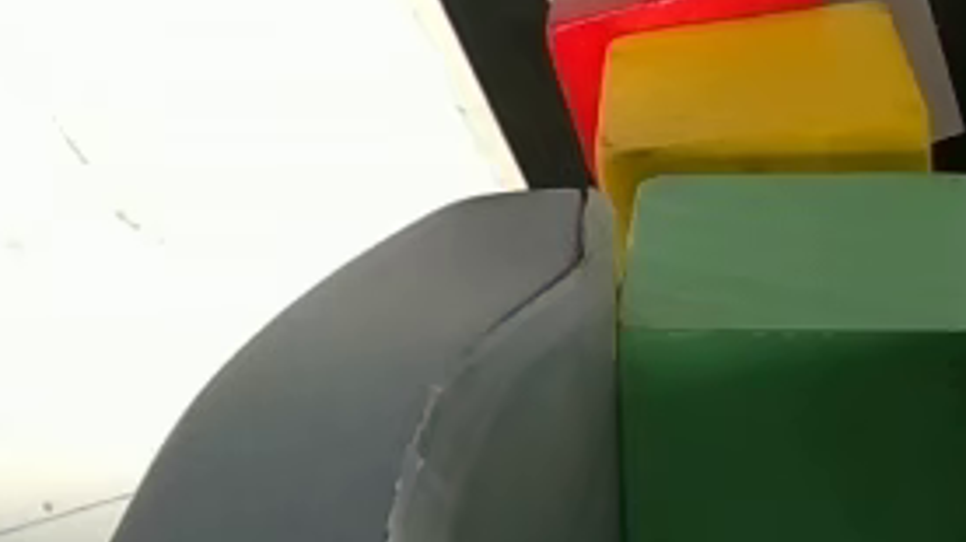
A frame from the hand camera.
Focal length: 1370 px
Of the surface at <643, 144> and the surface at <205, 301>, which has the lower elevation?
the surface at <205, 301>
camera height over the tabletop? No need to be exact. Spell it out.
twenty-three centimetres
